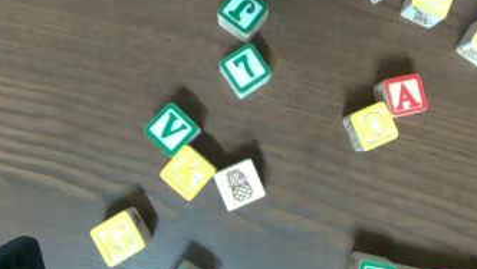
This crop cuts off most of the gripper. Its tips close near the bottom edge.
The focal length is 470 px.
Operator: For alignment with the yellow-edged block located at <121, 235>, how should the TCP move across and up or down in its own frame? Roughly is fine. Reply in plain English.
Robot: The gripper should go 104mm to the left and 163mm down.
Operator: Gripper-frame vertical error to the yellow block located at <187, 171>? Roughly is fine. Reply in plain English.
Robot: The up/down offset of the yellow block located at <187, 171> from the tool axis, in gripper coordinates, is 126mm down.
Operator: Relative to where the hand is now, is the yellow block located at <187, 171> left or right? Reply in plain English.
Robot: Left, as far as I can tell.
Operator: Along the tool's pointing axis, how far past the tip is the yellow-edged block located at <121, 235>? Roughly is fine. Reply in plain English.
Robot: Something like 187mm.
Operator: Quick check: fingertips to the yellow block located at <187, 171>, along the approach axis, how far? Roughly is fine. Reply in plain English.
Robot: Something like 214mm.
